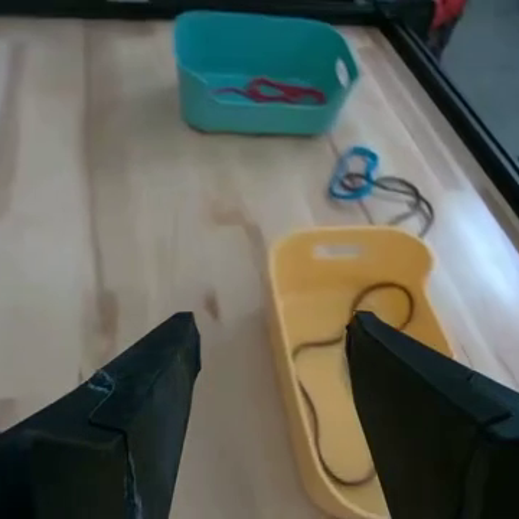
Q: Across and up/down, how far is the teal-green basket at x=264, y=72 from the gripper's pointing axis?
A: 1.7 cm right / 6.2 cm up.
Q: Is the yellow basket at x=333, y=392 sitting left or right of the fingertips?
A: Right.
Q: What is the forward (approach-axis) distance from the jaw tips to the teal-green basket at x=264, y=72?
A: 39.9 cm.
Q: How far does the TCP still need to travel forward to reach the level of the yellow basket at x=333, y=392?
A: 13.5 cm.
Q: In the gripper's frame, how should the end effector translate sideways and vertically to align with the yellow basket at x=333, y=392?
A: 4.7 cm right / 11.7 cm down.
